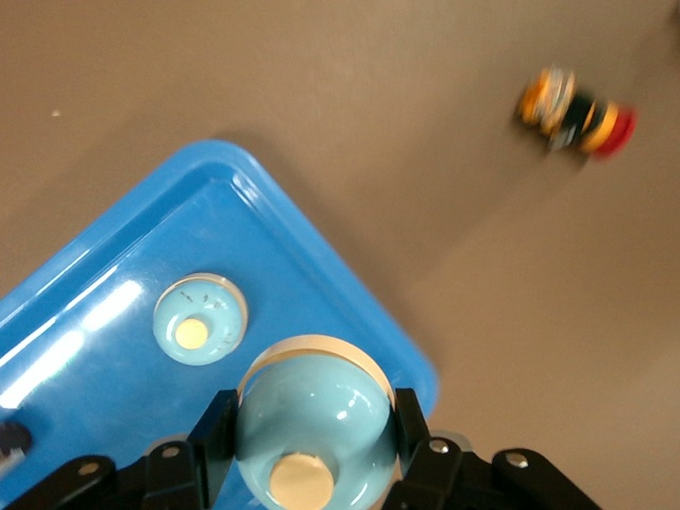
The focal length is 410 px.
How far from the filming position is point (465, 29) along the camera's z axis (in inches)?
11.93

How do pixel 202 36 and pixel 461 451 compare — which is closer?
pixel 461 451

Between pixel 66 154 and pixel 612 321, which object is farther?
pixel 612 321

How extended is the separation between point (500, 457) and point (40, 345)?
318mm

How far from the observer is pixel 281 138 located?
297 millimetres

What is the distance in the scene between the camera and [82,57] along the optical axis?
0.880ft

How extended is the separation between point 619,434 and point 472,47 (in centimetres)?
37.7

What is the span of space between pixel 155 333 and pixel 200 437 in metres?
0.18

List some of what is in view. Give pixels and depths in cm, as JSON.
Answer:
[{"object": "light blue bell", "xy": [310, 409], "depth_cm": 12.5}]

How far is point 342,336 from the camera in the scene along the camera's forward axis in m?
0.33

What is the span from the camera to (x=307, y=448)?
4.74 inches

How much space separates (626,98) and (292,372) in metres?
0.36

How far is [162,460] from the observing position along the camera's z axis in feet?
0.35

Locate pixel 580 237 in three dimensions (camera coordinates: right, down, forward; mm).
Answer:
(203, -16, 347)

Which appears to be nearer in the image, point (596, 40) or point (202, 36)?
point (202, 36)

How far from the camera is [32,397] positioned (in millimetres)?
297

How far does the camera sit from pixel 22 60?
0.26 m

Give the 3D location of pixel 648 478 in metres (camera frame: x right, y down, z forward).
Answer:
(0.304, 0.220, 0.405)
